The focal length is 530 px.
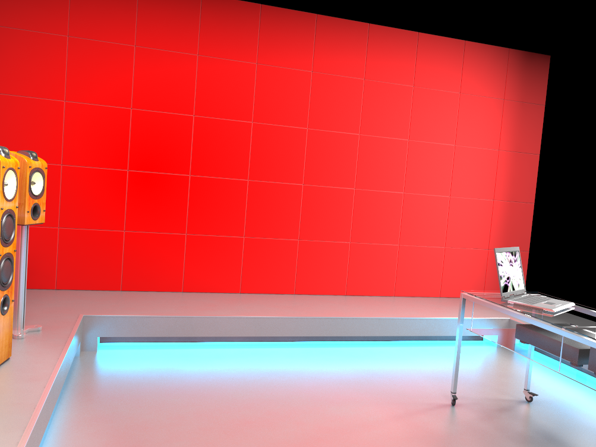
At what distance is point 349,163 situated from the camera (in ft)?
15.9

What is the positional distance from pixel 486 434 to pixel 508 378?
1.04 meters

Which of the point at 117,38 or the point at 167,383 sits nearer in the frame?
the point at 167,383

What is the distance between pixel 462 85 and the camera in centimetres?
508

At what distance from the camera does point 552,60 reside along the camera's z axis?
530 centimetres

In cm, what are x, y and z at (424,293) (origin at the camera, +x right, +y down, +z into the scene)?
(124, 68, 516)

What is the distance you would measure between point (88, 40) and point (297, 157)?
6.32 feet

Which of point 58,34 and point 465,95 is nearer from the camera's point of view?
point 58,34

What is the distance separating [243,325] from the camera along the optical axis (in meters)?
3.86

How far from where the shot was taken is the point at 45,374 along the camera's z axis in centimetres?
247

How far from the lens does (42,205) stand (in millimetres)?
3075

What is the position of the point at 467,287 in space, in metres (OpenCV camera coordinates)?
(1.70, 0.64, 5.29)

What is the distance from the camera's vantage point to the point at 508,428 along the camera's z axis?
287 centimetres

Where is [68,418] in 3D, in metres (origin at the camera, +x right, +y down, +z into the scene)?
(-1.13, 0.96, 2.59)

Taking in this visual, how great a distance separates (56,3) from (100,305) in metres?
2.34

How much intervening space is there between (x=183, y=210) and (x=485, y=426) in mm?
2819

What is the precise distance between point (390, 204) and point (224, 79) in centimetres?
190

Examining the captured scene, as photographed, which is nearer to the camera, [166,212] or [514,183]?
[166,212]

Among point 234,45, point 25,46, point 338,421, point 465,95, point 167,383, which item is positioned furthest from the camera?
point 465,95

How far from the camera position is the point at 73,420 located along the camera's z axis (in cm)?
257

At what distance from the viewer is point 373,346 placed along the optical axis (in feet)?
13.8

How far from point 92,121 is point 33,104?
1.45 ft

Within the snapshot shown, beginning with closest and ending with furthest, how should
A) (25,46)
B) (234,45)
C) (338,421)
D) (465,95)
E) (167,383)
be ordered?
(338,421) < (167,383) < (25,46) < (234,45) < (465,95)
